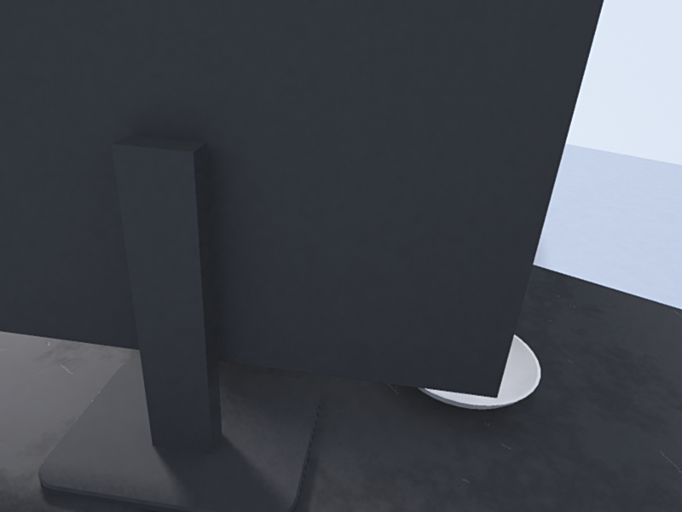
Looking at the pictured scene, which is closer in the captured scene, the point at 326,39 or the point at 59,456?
the point at 326,39

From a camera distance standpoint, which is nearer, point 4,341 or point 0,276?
point 0,276

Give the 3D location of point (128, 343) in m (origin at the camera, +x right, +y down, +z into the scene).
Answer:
(-0.183, 0.075, 0.432)

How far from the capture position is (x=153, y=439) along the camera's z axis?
44.2 centimetres

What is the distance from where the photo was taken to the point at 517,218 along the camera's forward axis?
342 millimetres

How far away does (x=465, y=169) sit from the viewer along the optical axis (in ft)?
1.087

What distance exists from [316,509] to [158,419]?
0.506 feet

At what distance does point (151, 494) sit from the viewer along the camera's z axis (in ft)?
1.319

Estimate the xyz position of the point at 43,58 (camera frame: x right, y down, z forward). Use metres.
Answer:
(-0.198, -0.131, 0.333)

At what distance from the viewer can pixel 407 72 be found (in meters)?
0.310

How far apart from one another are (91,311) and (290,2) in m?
0.293

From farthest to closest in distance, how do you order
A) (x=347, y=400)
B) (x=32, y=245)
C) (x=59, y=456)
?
1. (x=347, y=400)
2. (x=59, y=456)
3. (x=32, y=245)

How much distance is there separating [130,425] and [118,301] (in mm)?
130

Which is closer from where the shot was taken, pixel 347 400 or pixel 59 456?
pixel 59 456

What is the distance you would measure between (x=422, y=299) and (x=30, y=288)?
32.4 cm

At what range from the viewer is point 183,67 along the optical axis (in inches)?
12.79

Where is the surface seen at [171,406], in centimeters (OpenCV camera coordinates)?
(-14.2, 12.7, 42.2)

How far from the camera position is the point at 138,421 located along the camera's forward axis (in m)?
0.469

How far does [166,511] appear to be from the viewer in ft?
1.302

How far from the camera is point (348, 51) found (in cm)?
30.9

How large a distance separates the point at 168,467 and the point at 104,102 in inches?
11.68

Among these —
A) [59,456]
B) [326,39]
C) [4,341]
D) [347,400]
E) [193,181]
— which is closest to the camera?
[326,39]

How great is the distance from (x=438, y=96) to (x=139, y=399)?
0.398 m
